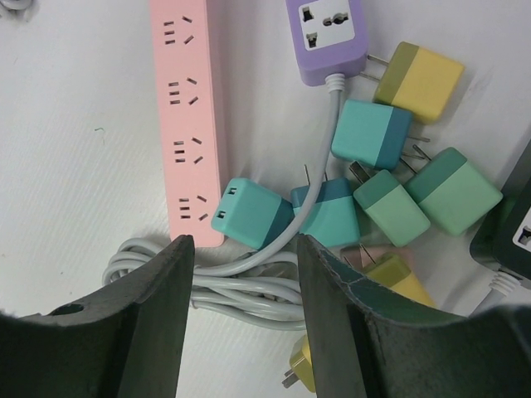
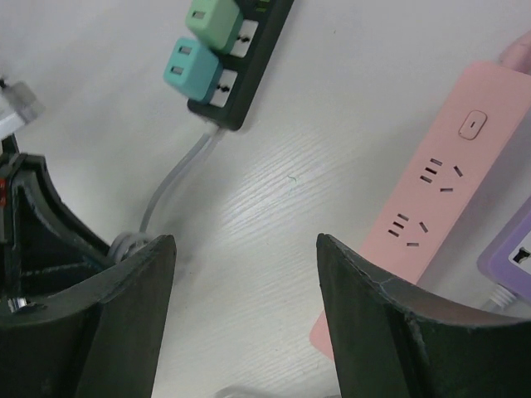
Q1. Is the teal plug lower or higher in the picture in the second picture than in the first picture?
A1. higher

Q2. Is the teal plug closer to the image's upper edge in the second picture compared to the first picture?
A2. yes

